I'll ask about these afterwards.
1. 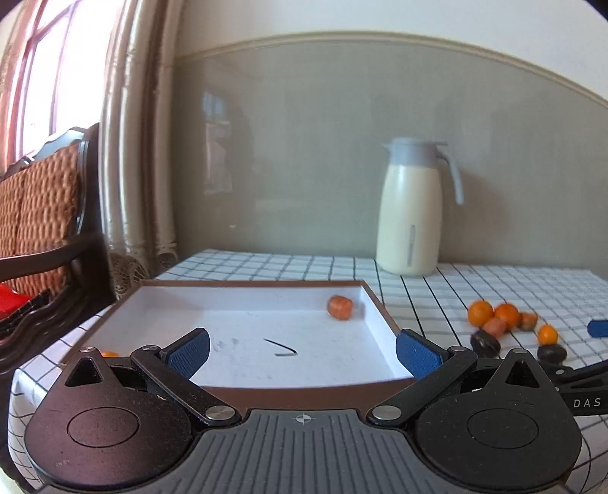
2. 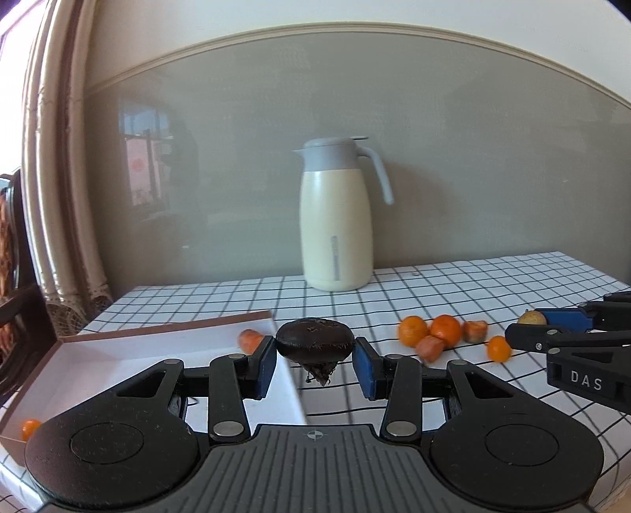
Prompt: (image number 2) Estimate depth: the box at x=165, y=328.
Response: Around 13.9 in

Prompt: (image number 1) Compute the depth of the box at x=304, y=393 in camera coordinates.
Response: Around 7.6 in

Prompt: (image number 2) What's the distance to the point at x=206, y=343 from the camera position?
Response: Around 14.4 in

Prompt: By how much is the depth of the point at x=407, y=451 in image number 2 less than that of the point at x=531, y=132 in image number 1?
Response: 17.7 in

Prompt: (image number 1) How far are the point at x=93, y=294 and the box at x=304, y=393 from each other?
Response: Around 29.5 in

